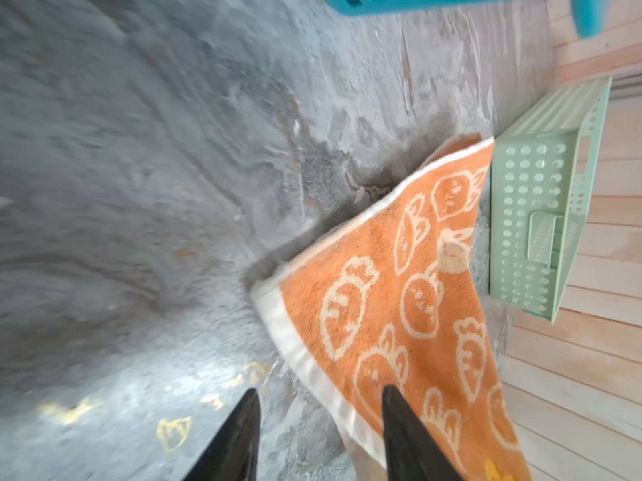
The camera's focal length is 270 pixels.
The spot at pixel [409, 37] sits 19.7cm from the camera.
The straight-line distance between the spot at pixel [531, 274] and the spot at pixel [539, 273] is 1.0cm.
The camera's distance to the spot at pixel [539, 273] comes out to 35.5cm.
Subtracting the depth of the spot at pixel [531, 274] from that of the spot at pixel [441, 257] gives -11.6cm.
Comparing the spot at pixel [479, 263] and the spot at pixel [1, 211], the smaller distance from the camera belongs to the spot at pixel [1, 211].
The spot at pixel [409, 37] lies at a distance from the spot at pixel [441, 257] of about 16.7cm.
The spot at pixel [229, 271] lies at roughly 12.6cm from the camera.
